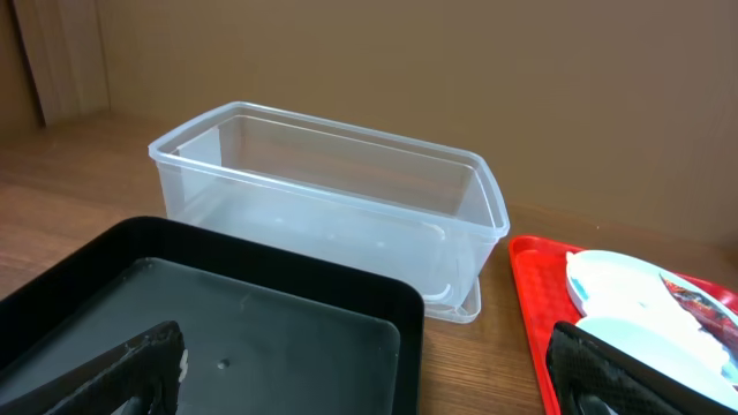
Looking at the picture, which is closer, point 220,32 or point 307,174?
point 307,174

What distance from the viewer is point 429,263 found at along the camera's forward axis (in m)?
0.33

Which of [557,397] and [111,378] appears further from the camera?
[557,397]

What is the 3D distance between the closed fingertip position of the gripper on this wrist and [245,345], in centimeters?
22.1

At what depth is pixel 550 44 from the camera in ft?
1.66

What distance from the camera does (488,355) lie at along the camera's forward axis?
12.55 inches

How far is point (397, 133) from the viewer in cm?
60.0

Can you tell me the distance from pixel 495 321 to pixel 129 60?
2.223ft

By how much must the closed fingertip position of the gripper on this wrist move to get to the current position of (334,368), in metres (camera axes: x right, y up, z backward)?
(-0.025, -0.086, -0.185)

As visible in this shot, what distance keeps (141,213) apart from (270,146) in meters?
0.17

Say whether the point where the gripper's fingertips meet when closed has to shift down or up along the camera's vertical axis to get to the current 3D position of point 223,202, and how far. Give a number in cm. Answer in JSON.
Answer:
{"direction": "up", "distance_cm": 3.9}

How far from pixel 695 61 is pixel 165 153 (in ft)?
2.13

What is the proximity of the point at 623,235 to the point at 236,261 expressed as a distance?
0.56 m

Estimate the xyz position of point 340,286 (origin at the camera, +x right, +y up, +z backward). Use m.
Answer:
(-0.025, -0.067, -0.325)

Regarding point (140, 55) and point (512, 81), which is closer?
point (512, 81)

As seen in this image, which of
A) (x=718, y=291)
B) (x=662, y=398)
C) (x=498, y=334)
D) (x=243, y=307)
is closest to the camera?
(x=662, y=398)

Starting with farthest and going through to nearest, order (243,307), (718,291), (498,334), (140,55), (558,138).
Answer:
(140,55) > (558,138) > (718,291) > (498,334) > (243,307)

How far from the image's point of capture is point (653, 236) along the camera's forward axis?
1.909 ft

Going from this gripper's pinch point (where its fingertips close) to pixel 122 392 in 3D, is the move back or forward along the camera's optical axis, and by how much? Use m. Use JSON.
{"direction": "back", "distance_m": 0.023}

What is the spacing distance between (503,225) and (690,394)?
0.834ft

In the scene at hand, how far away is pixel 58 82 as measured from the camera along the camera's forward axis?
22.24 inches

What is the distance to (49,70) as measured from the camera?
0.55 meters

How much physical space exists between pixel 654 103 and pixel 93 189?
0.73 m

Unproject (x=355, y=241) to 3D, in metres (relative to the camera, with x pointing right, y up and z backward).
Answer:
(-0.012, -0.029, -0.332)

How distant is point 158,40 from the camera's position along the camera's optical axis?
59.2 cm

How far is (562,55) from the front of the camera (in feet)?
1.67

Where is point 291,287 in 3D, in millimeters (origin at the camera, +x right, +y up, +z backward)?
(-70, -70, -334)
